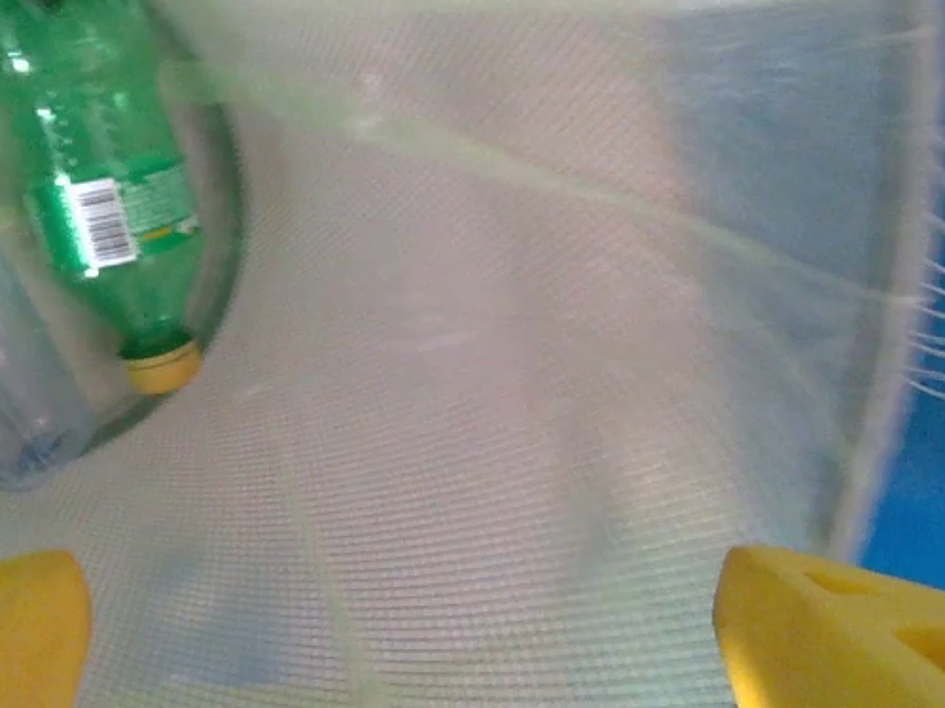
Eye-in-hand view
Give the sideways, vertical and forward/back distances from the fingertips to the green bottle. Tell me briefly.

Move 4.6 inches to the left, 1.6 inches up and 8.1 inches forward.

